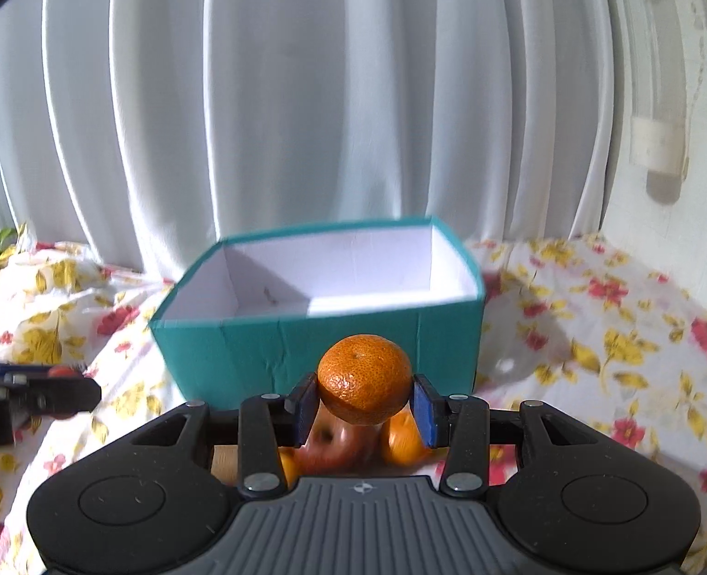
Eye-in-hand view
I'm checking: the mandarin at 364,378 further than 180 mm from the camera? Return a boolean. false
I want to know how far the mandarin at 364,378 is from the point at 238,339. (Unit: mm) ~169 mm
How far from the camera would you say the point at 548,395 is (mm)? Roughly 281 mm from the viewpoint.
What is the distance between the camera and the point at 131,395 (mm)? The depth is 331 mm.
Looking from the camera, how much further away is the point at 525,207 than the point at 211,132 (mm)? The point at 525,207 sits 117 mm further back.
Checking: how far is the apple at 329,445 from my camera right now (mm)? The depth is 222 mm.
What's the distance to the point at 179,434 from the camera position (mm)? 75 mm.
